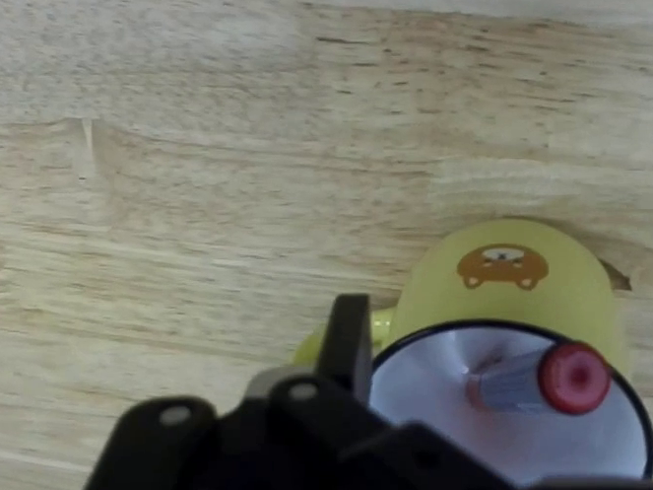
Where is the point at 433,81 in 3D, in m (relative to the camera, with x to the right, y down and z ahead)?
(0.040, -0.061, 0.265)

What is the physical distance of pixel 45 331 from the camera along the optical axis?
0.380m

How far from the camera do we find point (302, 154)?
0.966 feet

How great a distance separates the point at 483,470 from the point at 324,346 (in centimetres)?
4.9

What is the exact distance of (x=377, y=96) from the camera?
274 millimetres

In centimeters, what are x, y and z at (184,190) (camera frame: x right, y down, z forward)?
(-5.9, -2.3, 31.8)

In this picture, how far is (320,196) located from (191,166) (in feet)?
0.182

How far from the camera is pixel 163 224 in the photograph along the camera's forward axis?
0.329 metres

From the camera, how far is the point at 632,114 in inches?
9.77

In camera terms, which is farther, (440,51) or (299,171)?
(299,171)

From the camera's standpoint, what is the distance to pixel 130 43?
29.3cm

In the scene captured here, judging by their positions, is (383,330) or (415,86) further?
(383,330)

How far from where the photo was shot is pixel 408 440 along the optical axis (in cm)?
9.5

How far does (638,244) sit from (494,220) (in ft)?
0.187

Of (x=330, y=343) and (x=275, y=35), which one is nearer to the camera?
(x=330, y=343)

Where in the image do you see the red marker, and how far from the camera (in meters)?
(542, 382), 0.180 meters

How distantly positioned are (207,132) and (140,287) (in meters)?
0.089

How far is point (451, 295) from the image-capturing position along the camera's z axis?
23.0cm
